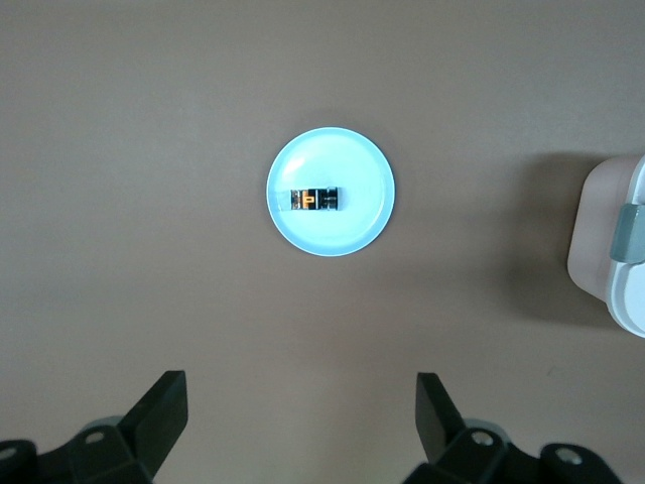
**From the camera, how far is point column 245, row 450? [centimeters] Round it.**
approx. 66 cm

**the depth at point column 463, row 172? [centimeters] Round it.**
approx. 57 cm

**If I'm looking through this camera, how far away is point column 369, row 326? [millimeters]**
approx. 618 mm

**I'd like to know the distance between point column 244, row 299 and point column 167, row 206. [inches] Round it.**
approx. 7 in

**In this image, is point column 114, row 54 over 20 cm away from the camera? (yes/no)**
yes

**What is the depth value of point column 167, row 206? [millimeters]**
approx. 597 mm

